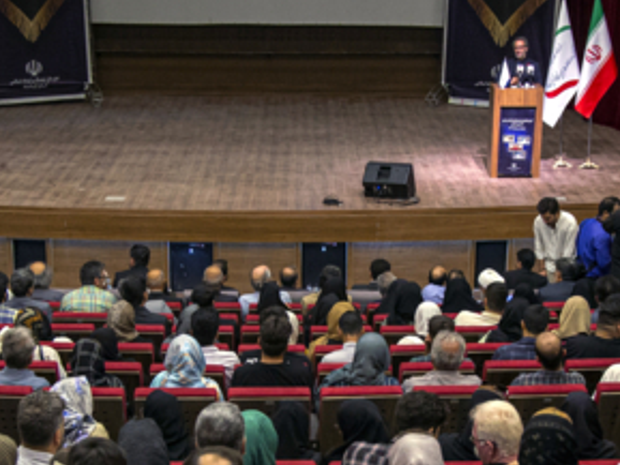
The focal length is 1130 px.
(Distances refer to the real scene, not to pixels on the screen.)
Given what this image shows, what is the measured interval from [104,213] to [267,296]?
3.36 meters

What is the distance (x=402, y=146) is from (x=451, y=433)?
814 cm

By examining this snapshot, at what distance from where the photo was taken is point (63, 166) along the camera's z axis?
1223 centimetres

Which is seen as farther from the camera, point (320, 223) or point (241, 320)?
point (320, 223)

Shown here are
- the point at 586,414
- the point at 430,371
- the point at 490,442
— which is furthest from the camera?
the point at 430,371

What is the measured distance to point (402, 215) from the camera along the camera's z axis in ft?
35.3

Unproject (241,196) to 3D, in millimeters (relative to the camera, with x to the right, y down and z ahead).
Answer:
(-680, -358, 11196)

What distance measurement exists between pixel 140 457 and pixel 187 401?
930 mm

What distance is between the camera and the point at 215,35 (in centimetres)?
1585

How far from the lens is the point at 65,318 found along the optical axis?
7370 mm

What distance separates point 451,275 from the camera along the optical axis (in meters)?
8.46

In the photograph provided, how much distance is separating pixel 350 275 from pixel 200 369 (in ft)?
18.5

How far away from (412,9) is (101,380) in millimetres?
10293

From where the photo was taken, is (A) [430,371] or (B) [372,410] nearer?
(B) [372,410]

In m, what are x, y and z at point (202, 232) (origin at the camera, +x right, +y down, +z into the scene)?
(-1.02, 0.00, 10.77)

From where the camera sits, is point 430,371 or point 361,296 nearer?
point 430,371

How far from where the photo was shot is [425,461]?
360 cm

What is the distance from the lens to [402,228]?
1080cm

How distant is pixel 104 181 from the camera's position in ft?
38.2

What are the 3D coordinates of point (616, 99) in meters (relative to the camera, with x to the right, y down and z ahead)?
(3.97, -1.72, 14.77)

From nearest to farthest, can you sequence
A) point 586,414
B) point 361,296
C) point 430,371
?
point 586,414 → point 430,371 → point 361,296

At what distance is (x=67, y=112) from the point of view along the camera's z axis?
15.0 metres

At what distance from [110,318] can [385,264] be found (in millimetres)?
2791
